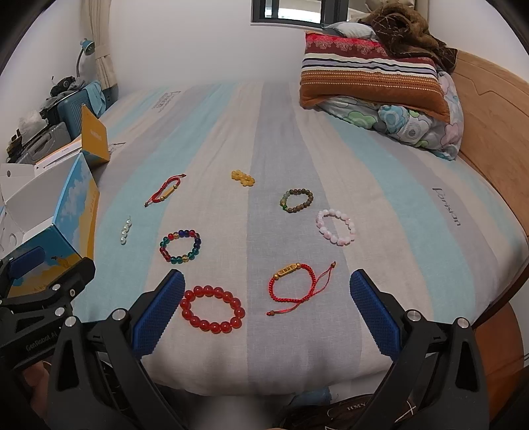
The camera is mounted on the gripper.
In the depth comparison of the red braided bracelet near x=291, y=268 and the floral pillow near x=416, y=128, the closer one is the red braided bracelet.
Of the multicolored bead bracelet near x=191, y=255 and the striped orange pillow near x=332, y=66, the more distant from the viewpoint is the striped orange pillow.
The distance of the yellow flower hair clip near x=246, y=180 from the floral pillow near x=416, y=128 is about 69.1 centimetres.
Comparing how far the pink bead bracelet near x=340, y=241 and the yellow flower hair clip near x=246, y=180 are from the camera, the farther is the yellow flower hair clip.
